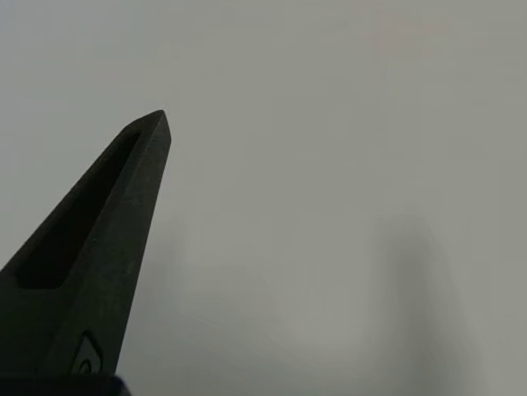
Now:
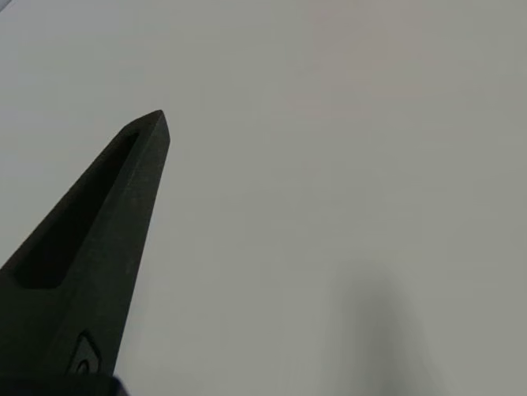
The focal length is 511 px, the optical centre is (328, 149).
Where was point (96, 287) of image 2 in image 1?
on the gripper
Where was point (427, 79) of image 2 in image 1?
[464, 27]
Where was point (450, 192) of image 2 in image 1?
[498, 168]
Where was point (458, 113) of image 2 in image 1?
[502, 68]
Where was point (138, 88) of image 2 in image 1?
[154, 68]
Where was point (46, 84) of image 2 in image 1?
[62, 72]
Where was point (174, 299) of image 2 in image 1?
[220, 311]
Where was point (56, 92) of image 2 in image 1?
[73, 79]
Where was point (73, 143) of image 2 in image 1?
[98, 139]
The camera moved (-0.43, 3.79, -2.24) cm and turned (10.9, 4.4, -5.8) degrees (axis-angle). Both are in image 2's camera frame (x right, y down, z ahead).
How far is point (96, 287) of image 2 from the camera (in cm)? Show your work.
Match in image 1: it moves with the camera, so can't triangulate
Depth ~ 7.9 cm
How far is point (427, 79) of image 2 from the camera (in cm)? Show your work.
Match in image 1: (464, 27)
Lens distortion: small
With the camera's turn undone = (464, 27) rotated by (-10.9, -4.4, 5.8) degrees = (426, 139)
Disparity in y = 139 - 79 = 60 px
Pixels from centre = 139 - 149 = -10 px
Depth = (focal length * move down - pixels from centre * move ahead) / disparity = (511 * 3.79 - (-10) * (-2.24)) / 60 = (1936.69 - 22.4) / 60 = 1914.29 / 60 = 31.9 cm
